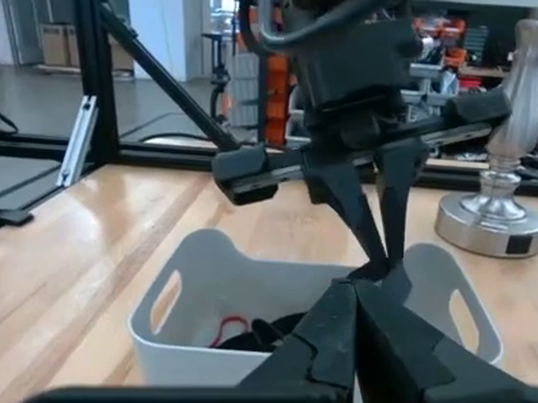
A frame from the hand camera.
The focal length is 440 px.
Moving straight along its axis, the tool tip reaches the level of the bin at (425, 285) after 7 inches.
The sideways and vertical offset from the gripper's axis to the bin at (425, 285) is 3 inches right and 4 inches down.
